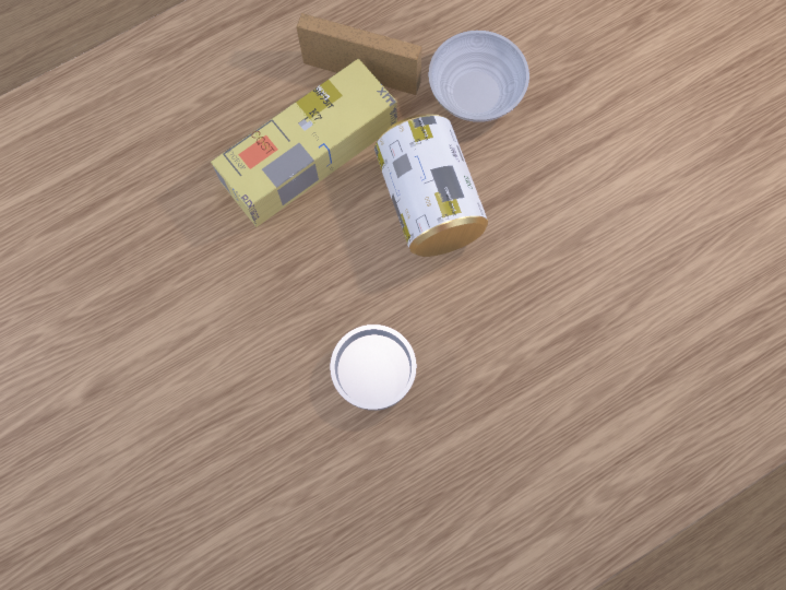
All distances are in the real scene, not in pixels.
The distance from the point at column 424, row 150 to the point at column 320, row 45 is 15.9 cm.
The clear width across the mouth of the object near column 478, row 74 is 8.9 cm.
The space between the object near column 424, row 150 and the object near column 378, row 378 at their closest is 7.0 cm.
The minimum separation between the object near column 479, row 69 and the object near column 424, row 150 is 1.3 cm.
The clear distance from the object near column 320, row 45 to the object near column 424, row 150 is 5.5 cm.
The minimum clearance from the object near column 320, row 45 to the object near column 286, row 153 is 0.4 cm.
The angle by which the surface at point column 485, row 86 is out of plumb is 90 degrees.
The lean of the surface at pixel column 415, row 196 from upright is 56 degrees.
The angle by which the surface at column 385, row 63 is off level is 90 degrees.
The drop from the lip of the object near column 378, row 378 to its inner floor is 1.6 cm.
